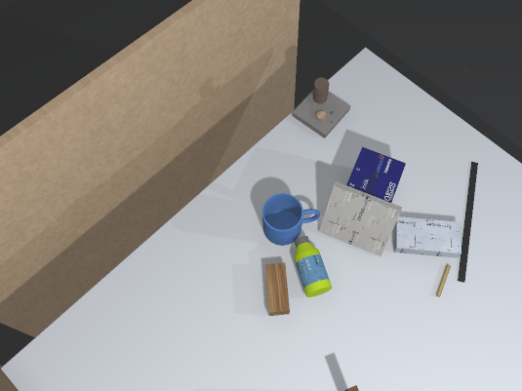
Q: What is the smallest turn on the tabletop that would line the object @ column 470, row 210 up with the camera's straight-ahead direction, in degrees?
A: 19 deg.
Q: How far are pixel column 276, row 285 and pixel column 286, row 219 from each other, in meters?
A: 0.15 m.
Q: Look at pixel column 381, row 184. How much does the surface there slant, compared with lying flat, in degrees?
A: 0 deg.
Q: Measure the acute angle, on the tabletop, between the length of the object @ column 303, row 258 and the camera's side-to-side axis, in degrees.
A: 73 deg.
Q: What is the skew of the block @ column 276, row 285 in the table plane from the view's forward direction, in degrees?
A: 1 deg.
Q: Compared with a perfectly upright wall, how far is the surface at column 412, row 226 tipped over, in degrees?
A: 90 deg.
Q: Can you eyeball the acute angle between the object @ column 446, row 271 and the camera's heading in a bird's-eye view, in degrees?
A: 30 deg.
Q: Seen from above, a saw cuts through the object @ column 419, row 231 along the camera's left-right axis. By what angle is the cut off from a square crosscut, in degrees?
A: 80 deg.
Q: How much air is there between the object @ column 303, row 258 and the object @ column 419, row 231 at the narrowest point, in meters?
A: 0.15 m.
